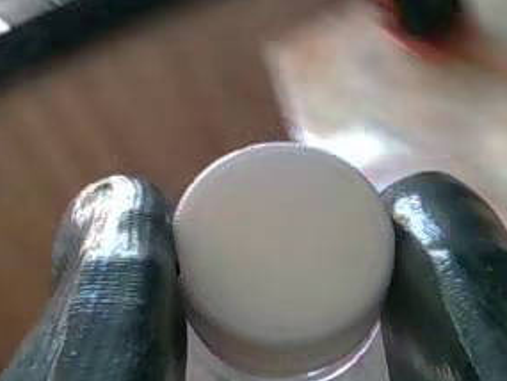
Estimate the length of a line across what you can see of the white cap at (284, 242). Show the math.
Real span ≈ 3.0 cm
Edge pixels: (270, 143), (304, 372)
Span in the image = √((304 − 270)² + (372 − 143)²) = 232 px
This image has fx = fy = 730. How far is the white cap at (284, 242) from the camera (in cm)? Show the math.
Distance from the camera = focal length × real span ÷ span in the image = 730 × 3.0 ÷ 232 = 9.4 cm
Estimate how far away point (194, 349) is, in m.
0.111
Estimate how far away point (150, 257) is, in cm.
8.0
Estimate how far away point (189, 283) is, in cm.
8.8
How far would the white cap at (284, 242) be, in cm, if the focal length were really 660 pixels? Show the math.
Distance from the camera = focal length × real span ÷ span in the image = 660 × 3.0 ÷ 232 = 8.5 cm
